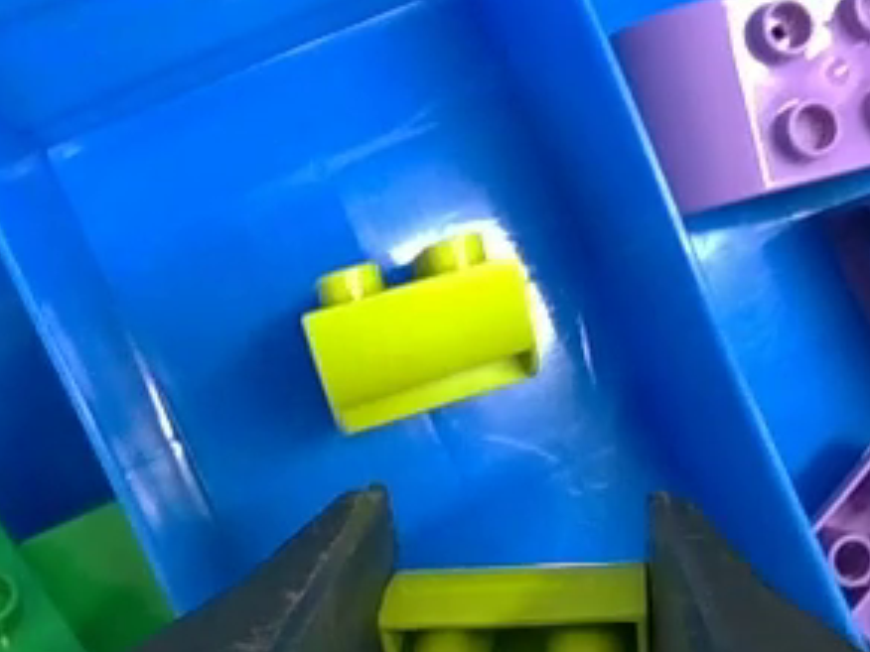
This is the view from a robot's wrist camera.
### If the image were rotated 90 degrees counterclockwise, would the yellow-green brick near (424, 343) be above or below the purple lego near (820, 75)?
below

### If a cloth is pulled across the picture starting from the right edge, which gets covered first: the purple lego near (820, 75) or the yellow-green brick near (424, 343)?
the purple lego

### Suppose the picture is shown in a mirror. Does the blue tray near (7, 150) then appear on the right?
yes

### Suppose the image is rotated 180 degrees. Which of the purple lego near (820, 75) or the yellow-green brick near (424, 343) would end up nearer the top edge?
the yellow-green brick

